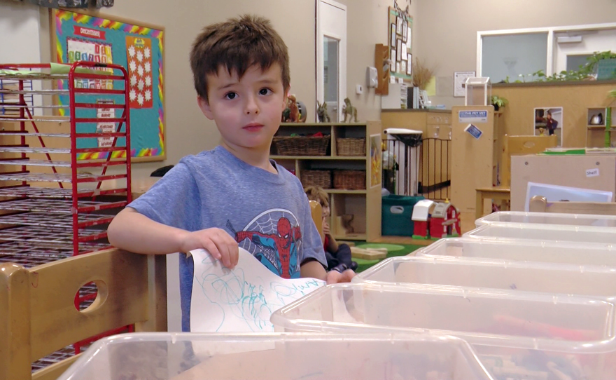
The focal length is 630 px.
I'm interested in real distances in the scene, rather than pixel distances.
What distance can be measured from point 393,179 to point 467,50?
3.83 m

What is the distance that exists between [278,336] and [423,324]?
0.81 feet

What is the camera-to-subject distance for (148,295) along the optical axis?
88 cm

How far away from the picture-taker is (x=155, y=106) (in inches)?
153

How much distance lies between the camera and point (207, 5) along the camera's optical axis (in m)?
4.43

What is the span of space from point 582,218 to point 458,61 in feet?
28.4

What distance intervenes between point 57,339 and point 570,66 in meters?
9.89

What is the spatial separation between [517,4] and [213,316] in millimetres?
9741

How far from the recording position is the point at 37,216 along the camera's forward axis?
6.25 ft

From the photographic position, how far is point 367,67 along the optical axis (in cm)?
770

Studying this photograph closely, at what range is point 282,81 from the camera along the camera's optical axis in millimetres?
1143

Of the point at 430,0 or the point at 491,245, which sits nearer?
the point at 491,245

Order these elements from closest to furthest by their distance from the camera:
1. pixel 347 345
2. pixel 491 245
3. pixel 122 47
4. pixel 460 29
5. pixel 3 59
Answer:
pixel 347 345 < pixel 491 245 < pixel 3 59 < pixel 122 47 < pixel 460 29

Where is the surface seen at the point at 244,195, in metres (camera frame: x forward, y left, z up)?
(1.07, 0.11, -0.01)

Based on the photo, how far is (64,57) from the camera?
10.5ft

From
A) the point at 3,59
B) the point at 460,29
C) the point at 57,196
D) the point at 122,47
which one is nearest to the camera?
the point at 57,196

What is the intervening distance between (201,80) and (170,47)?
10.2ft

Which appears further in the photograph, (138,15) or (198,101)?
(138,15)

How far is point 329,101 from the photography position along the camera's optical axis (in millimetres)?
6777

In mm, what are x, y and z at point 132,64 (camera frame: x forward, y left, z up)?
(3676, 1028, 736)

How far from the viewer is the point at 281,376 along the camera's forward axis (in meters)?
0.51

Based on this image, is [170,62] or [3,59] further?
[170,62]

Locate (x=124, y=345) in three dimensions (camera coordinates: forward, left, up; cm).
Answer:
(52, 15, -13)
